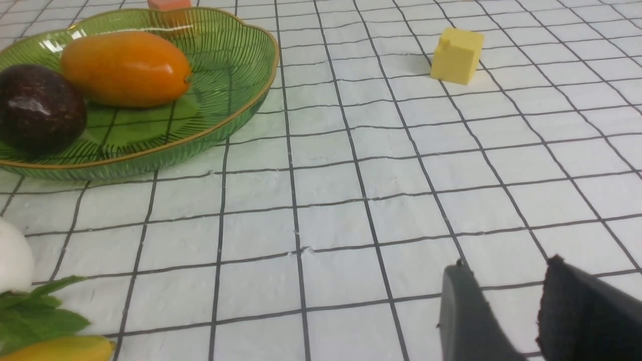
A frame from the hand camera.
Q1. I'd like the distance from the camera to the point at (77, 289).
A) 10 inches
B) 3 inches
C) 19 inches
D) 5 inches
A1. A

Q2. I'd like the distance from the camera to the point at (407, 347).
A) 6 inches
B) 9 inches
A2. B

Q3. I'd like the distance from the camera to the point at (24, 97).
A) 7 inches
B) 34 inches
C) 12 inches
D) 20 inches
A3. C

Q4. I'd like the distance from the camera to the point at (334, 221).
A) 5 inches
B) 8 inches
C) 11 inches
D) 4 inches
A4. C

